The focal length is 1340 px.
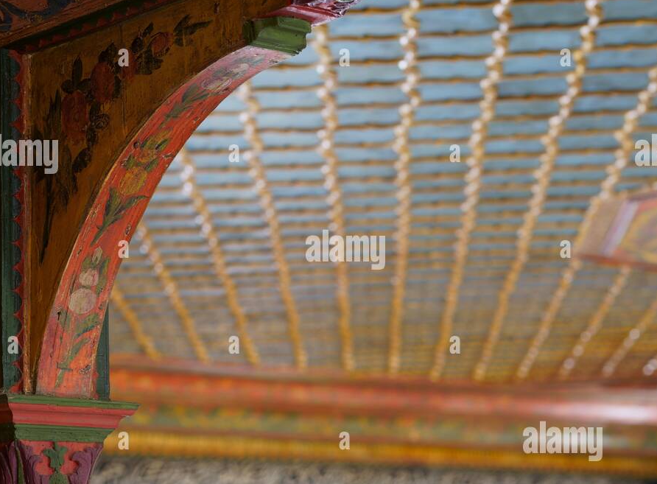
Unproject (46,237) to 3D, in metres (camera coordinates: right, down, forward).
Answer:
(-0.65, -0.01, 3.12)

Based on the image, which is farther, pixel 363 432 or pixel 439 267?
pixel 363 432

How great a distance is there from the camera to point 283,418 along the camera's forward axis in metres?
9.73

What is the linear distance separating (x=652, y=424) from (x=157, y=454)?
450 centimetres

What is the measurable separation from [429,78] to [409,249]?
6.67ft

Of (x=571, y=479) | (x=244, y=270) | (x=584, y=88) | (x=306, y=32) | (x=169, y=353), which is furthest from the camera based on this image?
(x=571, y=479)

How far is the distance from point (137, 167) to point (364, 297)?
14.4ft

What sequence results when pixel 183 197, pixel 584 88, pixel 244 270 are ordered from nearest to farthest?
1. pixel 584 88
2. pixel 183 197
3. pixel 244 270

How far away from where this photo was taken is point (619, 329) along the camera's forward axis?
8.38 meters

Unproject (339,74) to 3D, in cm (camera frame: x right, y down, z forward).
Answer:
(4, -57, 463)

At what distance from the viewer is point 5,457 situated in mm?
3058

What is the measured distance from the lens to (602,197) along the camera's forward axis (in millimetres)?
6072

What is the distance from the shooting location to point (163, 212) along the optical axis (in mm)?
5868

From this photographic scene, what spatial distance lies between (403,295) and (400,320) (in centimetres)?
59

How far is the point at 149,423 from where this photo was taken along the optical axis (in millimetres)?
9216

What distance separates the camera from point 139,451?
9.18 meters

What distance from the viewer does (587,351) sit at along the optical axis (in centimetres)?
902

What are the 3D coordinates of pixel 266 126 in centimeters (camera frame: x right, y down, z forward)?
(-23, -43, 503)

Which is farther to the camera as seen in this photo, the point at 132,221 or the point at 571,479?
the point at 571,479

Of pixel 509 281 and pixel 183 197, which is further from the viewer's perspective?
pixel 509 281

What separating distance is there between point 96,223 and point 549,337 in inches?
230

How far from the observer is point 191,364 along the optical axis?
9170 mm

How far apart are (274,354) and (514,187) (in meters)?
3.51
